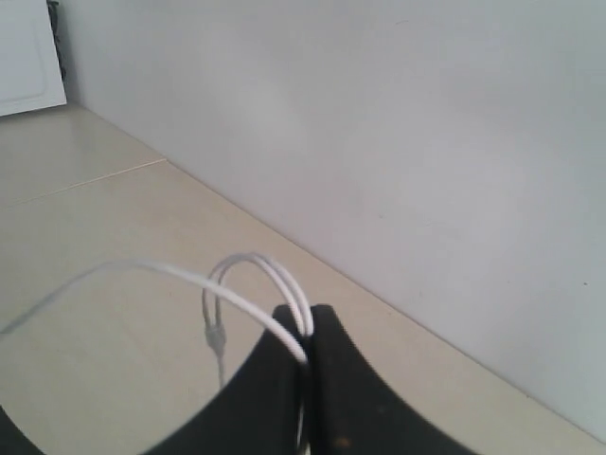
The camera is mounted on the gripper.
- Where in the image do you see a wall, and how far from the camera (in mm)?
- [427, 142], 521 millimeters
